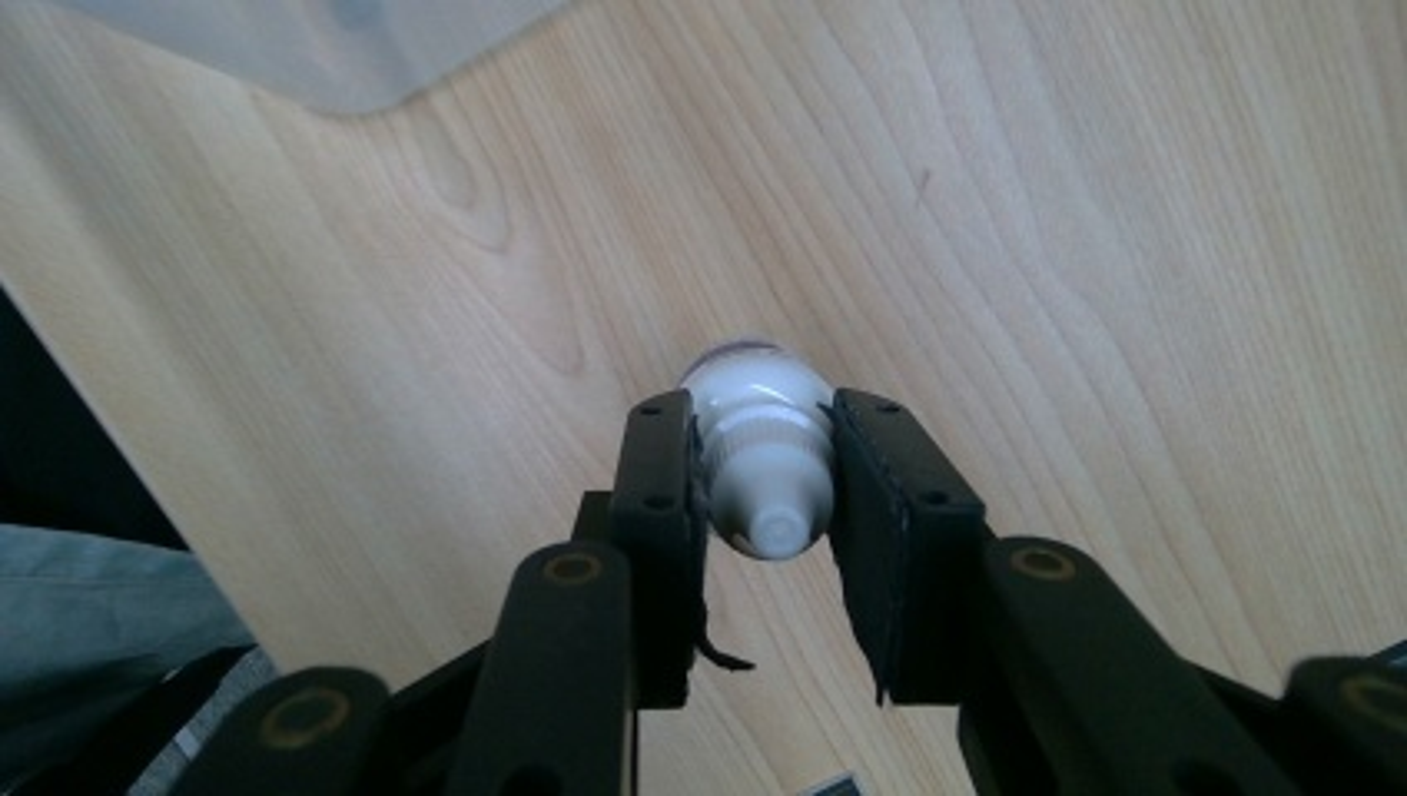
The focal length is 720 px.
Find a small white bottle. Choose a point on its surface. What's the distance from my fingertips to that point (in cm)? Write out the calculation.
Where the fingertips would meet: at (759, 453), depth ~ 11.2 cm
Small white bottle: at (761, 446), depth ~ 9.4 cm
Ahead = object depth - fingertip depth = 9.4 - 11.2 = -1.8 cm
Right of the fingertips ~ -0.1 cm
Down from the fingertips ~ -0.2 cm
Total distance = sqrt(ahead**2 + right**2 + down**2) = sqrt((-1.8)**2 + (-0.1)**2 + (-0.2)**2) = 1.8 cm
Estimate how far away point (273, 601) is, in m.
0.20
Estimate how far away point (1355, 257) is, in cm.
18.7
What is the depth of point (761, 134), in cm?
17.9
